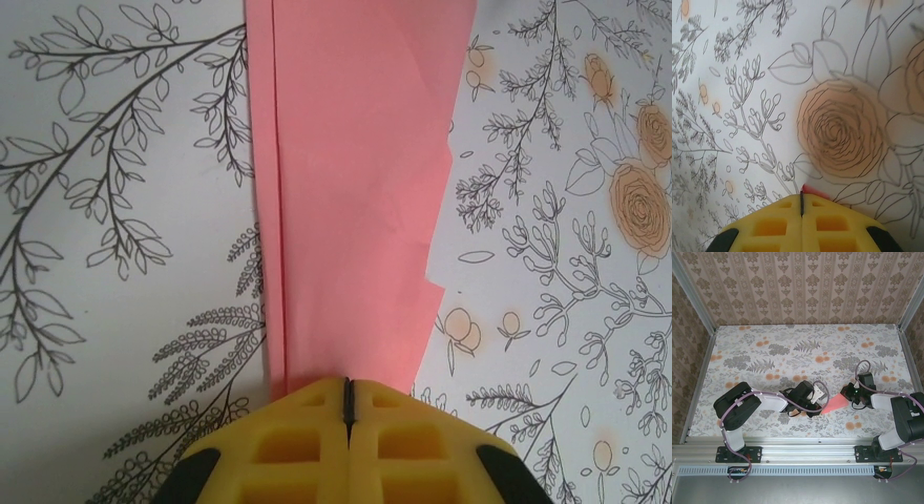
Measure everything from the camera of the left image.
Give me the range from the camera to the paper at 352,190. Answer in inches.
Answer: Around 4.1 in.
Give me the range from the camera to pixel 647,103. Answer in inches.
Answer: Around 7.1 in.
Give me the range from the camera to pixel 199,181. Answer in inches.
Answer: Around 3.6 in.
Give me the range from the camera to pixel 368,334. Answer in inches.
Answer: Around 4.0 in.
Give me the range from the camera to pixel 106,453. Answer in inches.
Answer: Around 3.0 in.
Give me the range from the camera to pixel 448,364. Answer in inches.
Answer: Around 4.4 in.
